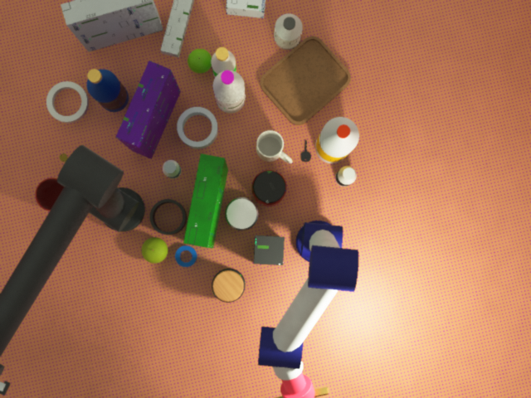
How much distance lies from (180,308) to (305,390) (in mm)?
450

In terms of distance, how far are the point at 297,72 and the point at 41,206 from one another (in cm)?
73.7

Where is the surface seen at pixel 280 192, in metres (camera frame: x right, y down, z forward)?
(0.038, -0.015, 2.242)

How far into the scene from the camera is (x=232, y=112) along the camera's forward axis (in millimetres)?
2356

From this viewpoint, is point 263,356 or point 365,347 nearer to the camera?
point 263,356

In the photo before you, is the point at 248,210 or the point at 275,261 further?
the point at 248,210

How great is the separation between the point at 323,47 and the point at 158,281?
745 mm

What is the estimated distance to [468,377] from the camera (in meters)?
2.338

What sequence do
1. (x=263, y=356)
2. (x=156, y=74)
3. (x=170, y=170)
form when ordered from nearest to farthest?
(x=263, y=356), (x=156, y=74), (x=170, y=170)

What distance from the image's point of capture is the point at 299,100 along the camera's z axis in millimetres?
2370

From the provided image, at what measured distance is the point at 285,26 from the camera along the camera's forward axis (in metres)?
2.237

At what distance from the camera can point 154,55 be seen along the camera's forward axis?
7.789ft

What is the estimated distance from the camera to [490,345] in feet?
7.688

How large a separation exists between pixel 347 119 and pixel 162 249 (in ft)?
1.884

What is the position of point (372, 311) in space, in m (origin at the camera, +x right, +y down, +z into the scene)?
(0.277, 0.290, 2.344)

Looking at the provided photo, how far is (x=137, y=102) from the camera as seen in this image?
207.5 centimetres

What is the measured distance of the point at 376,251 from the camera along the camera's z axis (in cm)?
235.3
